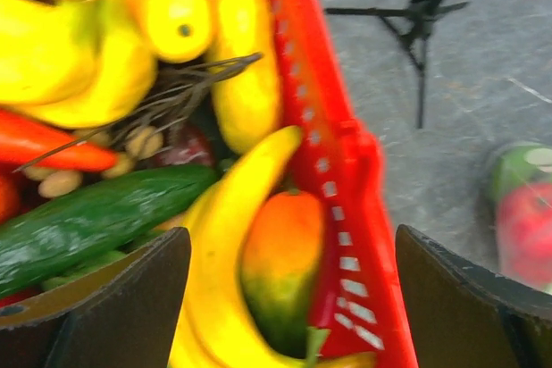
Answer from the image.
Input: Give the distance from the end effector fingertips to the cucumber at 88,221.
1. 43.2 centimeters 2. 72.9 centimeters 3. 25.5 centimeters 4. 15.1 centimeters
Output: 4
